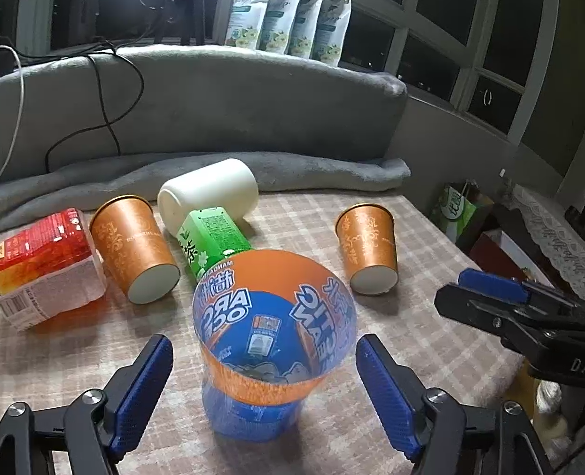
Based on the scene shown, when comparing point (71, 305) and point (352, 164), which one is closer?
point (71, 305)

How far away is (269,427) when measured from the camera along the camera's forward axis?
0.144 m

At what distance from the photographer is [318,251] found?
0.346m

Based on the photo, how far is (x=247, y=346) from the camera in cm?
10.6

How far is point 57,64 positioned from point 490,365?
63.2 cm

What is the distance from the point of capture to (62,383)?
147mm

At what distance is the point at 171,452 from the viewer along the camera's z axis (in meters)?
0.140

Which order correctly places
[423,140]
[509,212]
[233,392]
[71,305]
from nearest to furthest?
1. [233,392]
2. [71,305]
3. [423,140]
4. [509,212]

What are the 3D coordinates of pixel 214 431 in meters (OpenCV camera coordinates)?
(-0.051, 0.133, 0.162)

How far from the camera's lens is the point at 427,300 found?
0.317 metres

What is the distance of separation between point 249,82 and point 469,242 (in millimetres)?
742

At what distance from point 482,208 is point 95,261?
0.865 meters

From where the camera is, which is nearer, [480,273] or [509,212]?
[480,273]

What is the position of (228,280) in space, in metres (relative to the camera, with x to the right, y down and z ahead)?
(-0.028, 0.018, 0.122)

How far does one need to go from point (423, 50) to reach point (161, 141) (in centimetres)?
159.5

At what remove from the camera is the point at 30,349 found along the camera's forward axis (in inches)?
6.09

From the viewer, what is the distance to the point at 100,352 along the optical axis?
182 millimetres

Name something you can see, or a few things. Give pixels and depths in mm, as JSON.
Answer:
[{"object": "plaid-covered bed", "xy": [35, 372], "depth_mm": 143}, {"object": "copper paper cup", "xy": [134, 250], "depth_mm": 208}, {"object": "white cup", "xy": [209, 196], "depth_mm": 281}, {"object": "blue-and-orange Arctic Ocean cup", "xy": [273, 348], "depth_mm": 107}, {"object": "green bottle", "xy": [212, 243], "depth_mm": 232}]
